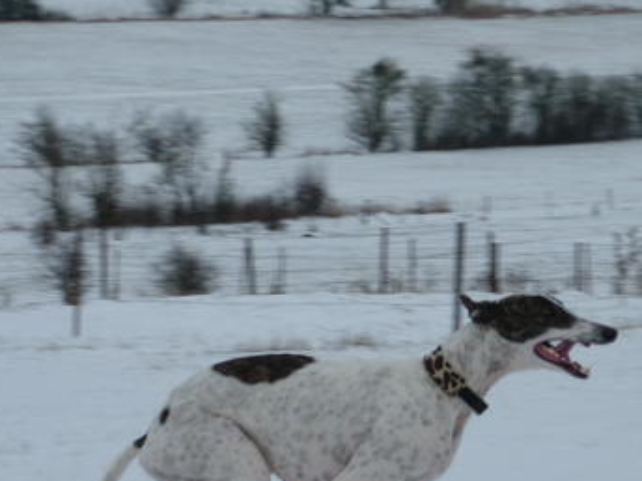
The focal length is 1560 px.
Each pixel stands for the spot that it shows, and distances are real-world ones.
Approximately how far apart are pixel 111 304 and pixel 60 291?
12.9ft

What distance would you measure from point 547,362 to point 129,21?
5998 cm

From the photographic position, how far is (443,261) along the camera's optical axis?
2468cm

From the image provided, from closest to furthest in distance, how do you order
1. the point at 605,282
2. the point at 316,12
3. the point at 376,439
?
the point at 376,439 → the point at 605,282 → the point at 316,12

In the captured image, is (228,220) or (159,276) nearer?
(159,276)

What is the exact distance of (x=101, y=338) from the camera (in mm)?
15939

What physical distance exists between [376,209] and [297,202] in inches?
62.7

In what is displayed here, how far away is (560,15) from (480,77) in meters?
27.6

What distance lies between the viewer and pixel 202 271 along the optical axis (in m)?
23.0

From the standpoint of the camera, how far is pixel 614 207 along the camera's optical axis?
32.4 meters

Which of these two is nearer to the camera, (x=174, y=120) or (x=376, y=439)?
(x=376, y=439)

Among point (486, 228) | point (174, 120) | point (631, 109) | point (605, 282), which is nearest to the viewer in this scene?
point (605, 282)

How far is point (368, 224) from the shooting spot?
29.4m

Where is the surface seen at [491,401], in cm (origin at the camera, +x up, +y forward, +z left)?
(-127, 1219, -134)

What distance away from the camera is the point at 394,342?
15.7 m

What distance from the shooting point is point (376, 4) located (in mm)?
70291

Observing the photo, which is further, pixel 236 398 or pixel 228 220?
pixel 228 220

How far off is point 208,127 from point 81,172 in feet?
40.4

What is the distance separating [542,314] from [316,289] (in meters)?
15.4

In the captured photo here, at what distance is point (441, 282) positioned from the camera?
2226 centimetres

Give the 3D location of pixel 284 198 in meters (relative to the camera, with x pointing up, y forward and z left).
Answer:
(0.85, 31.60, 0.74)

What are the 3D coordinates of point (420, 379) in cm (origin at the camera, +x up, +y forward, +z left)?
(-57, 637, -41)

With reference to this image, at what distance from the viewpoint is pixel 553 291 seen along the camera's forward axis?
805 inches
